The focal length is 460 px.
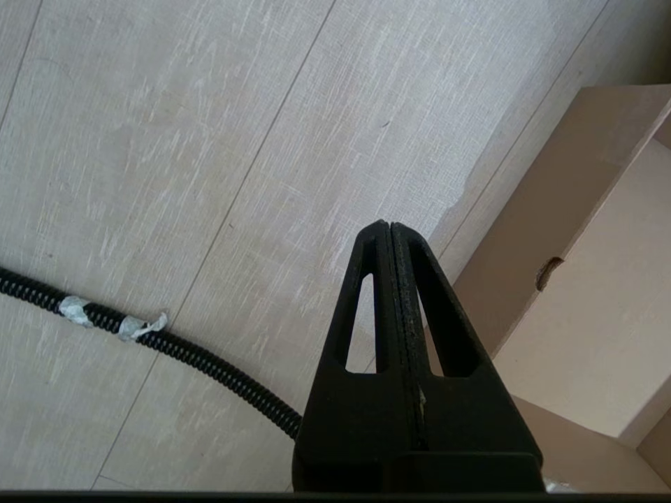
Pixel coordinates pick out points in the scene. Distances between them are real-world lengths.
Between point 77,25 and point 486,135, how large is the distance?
14.46 inches

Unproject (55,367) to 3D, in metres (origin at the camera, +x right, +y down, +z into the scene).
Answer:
(-0.279, 0.116, 0.456)

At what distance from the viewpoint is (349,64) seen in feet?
1.324

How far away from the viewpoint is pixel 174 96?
39.7 centimetres

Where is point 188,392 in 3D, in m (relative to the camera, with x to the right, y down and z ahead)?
(-0.152, 0.147, 0.472)

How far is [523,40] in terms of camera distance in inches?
16.12

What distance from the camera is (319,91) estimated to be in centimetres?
40.6

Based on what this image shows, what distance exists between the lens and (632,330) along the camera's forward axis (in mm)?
461

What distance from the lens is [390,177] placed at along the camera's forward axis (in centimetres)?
42.9

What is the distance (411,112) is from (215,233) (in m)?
0.214

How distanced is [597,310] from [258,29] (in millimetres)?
422

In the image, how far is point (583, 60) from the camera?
41.6 cm

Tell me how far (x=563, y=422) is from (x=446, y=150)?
318 mm

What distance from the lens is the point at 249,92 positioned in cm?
40.2

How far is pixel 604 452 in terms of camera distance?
0.465 meters

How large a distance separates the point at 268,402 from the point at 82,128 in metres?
0.292

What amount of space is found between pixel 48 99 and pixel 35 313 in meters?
0.198

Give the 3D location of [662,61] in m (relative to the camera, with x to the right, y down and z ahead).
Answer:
(0.309, -0.180, 0.416)
